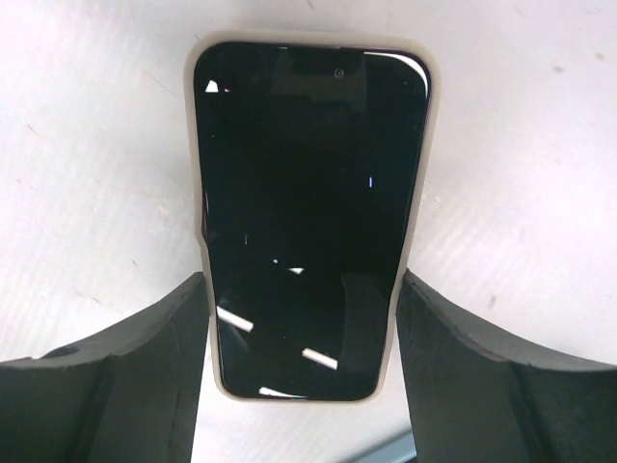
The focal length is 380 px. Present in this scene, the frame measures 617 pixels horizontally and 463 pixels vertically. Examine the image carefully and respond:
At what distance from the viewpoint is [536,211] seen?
0.16 meters

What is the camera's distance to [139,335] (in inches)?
3.39

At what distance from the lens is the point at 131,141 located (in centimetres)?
14.1

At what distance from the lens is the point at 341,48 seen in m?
0.10

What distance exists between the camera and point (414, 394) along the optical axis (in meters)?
0.12

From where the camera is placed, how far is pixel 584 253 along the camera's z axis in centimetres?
17.0

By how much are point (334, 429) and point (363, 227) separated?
0.395 feet

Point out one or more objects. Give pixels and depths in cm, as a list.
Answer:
- worktop [87,116]: 13.7 cm
- phone [308,193]: 12.3 cm

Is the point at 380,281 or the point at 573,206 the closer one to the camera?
the point at 380,281

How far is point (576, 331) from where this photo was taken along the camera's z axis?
0.603 feet

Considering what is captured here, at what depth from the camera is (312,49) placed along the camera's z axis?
10.4 centimetres

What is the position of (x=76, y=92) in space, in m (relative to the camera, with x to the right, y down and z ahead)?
(-0.084, -0.052, 0.134)

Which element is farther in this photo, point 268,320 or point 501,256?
point 501,256

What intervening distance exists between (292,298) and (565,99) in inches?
5.25

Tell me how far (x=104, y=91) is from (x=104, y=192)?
0.123 feet

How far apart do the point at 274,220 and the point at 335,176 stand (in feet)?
0.08

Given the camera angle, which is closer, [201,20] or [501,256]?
[201,20]

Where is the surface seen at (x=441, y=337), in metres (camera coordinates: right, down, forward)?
(0.032, 0.025, 0.092)
